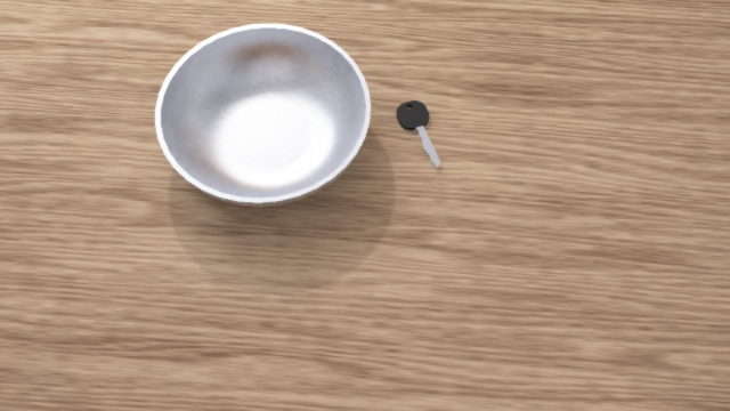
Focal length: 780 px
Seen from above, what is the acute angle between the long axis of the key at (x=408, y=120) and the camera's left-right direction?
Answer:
70°
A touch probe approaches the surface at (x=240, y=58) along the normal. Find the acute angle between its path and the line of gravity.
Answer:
49°
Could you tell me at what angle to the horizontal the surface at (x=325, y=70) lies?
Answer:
50°
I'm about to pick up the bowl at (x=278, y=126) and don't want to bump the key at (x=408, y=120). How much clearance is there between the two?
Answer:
3.1 centimetres
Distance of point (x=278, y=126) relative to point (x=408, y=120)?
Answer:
9.0 centimetres
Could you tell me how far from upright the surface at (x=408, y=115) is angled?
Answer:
90°
